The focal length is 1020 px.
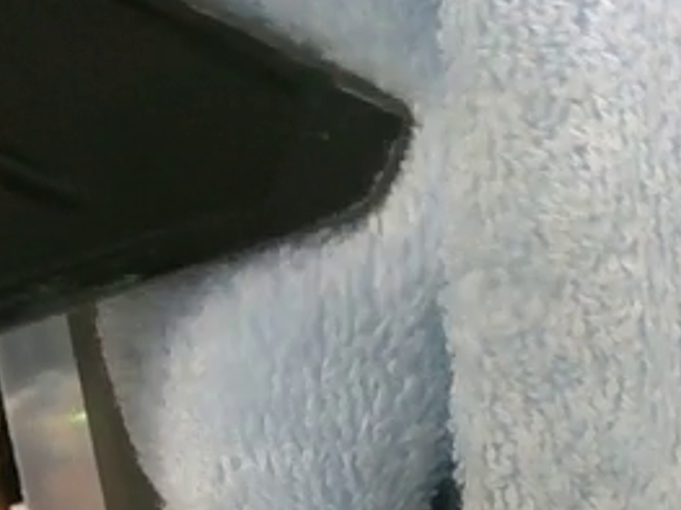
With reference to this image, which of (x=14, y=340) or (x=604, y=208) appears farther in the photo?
(x=14, y=340)

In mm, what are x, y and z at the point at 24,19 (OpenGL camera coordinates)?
(-31, 23, -104)

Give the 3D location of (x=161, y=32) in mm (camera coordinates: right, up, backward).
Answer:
(-18, 22, -107)

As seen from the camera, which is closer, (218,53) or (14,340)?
(218,53)

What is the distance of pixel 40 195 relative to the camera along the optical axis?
106 mm

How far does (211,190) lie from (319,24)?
2.1cm

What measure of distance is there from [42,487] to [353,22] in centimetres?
56.2

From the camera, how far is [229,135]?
0.359 feet

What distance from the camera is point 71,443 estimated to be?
0.463 m

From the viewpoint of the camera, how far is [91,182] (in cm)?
10.7

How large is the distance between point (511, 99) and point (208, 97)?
0.031 metres

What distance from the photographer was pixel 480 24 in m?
0.106

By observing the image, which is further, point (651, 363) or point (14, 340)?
point (14, 340)

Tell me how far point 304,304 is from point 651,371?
1.49 inches

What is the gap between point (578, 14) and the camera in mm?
99

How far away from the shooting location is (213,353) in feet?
0.377

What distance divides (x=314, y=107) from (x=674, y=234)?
40 millimetres

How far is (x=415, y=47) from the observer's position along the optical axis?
113mm

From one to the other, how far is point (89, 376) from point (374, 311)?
272 millimetres

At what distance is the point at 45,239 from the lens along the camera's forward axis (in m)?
0.106

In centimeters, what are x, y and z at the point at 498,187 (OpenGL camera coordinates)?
(1.6, 0.7, -10.8)
